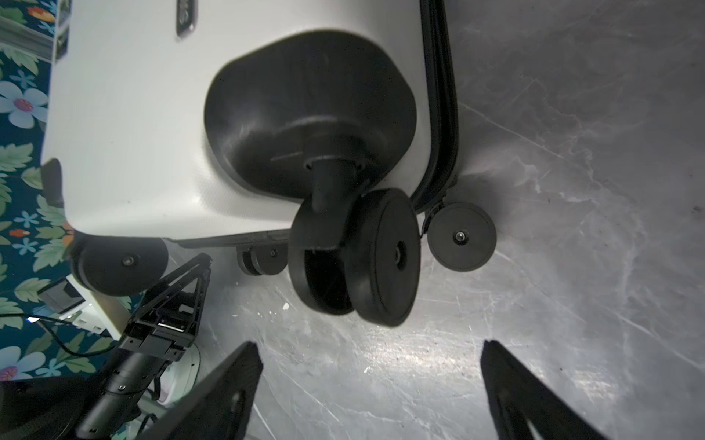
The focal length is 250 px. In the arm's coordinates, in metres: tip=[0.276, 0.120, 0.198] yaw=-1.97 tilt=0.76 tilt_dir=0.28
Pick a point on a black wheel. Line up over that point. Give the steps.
Black wheel: pixel (304, 269)
Where the gripper would land: (458, 281)
Gap right in the picture ~ -0.023 m
Gap up in the picture ~ 0.029 m
Picture right, in the arm's axes = (cos(yaw), sin(yaw)) = (cos(-1.97), sin(-1.97)) = (-0.389, -0.921)
Picture up, in the arm's axes = (-sin(yaw), cos(yaw)) = (0.921, -0.389)
Move = gap right * picture right + gap up * picture up = -0.023 * (-0.389, -0.921) + 0.029 * (0.921, -0.389) = (0.036, 0.010) m
Goal = tip + move = (0.276, 0.120) + (0.036, 0.010) = (0.312, 0.130) m
Distance to move = sqrt(0.036**2 + 0.010**2) = 0.037 m
Lined up to begin with (within 0.02 m)? 0.037 >= 0.02, so no
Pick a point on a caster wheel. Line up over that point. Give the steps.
Caster wheel: pixel (461, 228)
Where the gripper would land: (458, 281)
Gap right in the picture ~ 0.010 m
Gap up in the picture ~ 0.050 m
Picture right, in the arm's axes = (cos(yaw), sin(yaw)) = (cos(-1.97), sin(-1.97)) = (-0.389, -0.921)
Picture up, in the arm's axes = (-sin(yaw), cos(yaw)) = (0.921, -0.389)
Move = gap right * picture right + gap up * picture up = 0.010 * (-0.389, -0.921) + 0.050 * (0.921, -0.389) = (0.042, -0.029) m
Goal = tip + move = (0.276, 0.120) + (0.042, -0.029) = (0.318, 0.091) m
Distance to move = sqrt(0.042**2 + (-0.029)**2) = 0.051 m
Lined up to begin with (within 0.02 m)? 0.051 >= 0.02, so no
